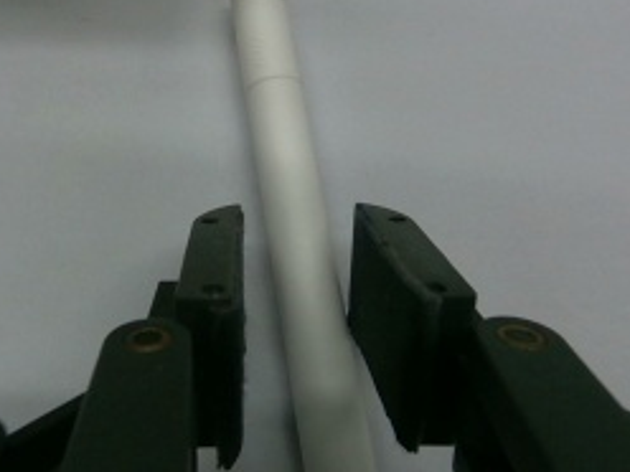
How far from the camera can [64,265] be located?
113mm

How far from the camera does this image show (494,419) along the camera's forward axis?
0.217ft

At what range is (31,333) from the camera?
0.358 feet

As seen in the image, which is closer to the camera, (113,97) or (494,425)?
(494,425)

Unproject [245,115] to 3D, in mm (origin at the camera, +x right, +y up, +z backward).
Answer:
(-16, 28, -125)

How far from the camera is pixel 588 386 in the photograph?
6.5 cm

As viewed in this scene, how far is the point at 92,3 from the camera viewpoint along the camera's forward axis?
12.7cm

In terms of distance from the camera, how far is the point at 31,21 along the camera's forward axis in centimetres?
12.5

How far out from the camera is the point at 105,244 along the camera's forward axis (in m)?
0.12

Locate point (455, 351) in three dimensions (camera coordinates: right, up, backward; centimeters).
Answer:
(1.8, -1.5, -7.5)

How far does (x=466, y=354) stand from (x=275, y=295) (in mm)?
49

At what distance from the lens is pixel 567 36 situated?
0.14m

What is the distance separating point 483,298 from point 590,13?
7.8 cm

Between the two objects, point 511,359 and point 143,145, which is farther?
point 143,145

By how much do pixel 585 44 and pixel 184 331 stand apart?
122 mm

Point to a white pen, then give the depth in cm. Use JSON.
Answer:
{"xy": [288, 163], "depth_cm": 11.6}

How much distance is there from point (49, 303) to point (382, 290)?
7.1 centimetres
